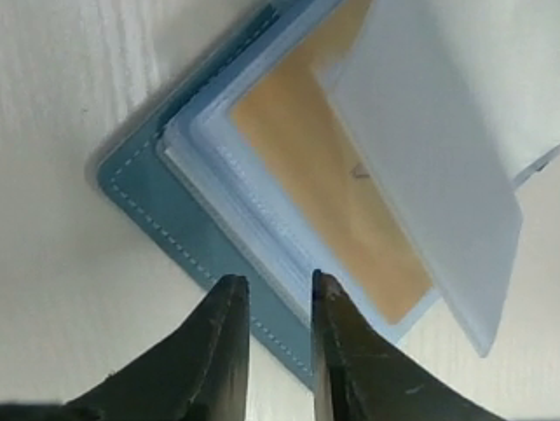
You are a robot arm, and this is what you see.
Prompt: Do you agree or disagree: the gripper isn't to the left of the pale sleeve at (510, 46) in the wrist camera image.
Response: disagree

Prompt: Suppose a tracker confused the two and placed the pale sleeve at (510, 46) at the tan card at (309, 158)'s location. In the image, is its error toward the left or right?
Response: left

